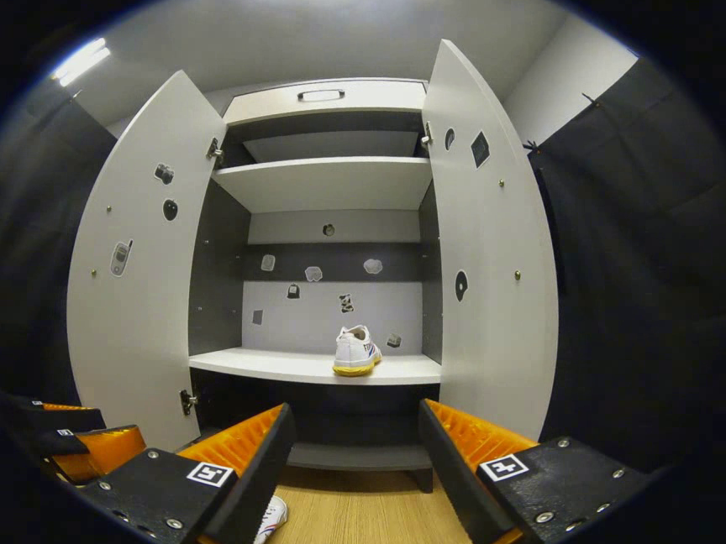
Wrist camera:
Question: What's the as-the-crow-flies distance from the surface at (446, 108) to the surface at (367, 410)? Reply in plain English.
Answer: It's about 79.1 cm.

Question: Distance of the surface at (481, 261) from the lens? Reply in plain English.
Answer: Looks like 28.7 cm.

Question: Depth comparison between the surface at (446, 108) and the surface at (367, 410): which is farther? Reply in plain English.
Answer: I'd go with the surface at (367, 410).

